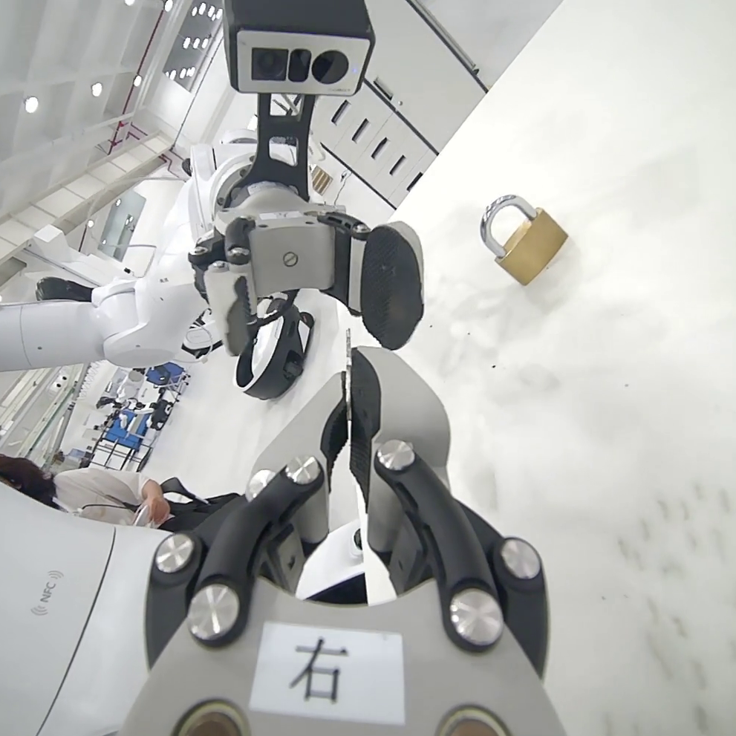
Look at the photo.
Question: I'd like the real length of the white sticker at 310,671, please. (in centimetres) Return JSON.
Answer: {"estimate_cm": 2.1}

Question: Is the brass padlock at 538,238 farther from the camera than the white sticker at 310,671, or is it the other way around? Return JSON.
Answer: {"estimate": "brass padlock"}

